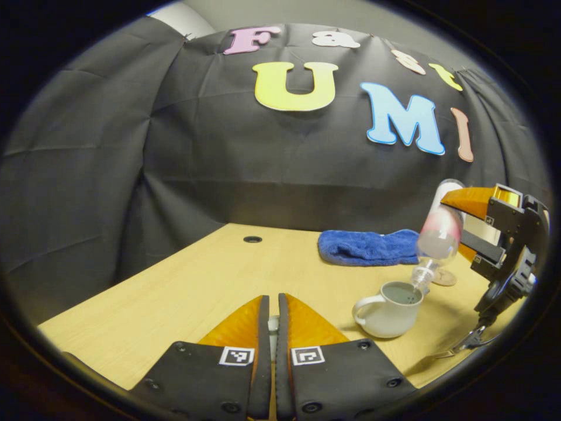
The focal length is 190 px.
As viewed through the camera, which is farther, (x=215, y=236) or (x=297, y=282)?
(x=215, y=236)

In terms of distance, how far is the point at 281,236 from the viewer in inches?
23.69

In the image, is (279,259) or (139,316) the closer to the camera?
(139,316)

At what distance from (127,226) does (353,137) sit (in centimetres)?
97.4

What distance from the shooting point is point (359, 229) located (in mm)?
646

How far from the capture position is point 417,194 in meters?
0.581

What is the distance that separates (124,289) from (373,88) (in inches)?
40.08

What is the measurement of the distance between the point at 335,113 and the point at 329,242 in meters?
0.511

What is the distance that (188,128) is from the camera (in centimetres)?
60.2

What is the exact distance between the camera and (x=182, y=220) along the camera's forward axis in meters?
0.675

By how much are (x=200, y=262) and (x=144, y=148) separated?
2.172 ft

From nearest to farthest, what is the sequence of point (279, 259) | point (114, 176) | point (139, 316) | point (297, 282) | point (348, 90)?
point (139, 316)
point (297, 282)
point (279, 259)
point (114, 176)
point (348, 90)

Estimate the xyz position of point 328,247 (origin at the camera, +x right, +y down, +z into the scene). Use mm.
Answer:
(116, 101, 436)

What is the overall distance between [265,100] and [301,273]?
0.653 meters

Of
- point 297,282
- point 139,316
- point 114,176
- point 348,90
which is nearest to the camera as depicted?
point 139,316

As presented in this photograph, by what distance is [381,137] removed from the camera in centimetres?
56.6

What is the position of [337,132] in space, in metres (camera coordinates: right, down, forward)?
(0.202, -0.312, 0.586)

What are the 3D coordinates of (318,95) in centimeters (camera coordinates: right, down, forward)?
(14.6, -48.9, 56.5)

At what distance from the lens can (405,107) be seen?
20.64 inches

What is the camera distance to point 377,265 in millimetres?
395

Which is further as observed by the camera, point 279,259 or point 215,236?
point 215,236

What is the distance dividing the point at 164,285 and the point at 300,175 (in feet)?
1.752

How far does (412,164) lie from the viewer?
0.565 meters
